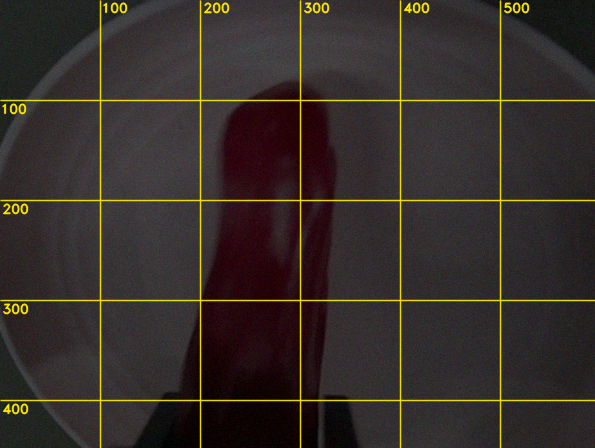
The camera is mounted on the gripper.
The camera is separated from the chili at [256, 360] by 0.12 m.
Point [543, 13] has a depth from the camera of 0.14 m.
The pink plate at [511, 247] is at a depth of 0.16 m.
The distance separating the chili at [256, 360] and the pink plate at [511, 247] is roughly 0.09 m.
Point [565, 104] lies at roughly 0.13 m from the camera.
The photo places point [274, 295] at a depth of 0.12 m.
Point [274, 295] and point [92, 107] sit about 0.07 m from each other.
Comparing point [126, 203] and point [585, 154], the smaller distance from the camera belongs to point [585, 154].
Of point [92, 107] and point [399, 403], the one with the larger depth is point [399, 403].
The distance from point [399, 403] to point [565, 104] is 0.11 m.
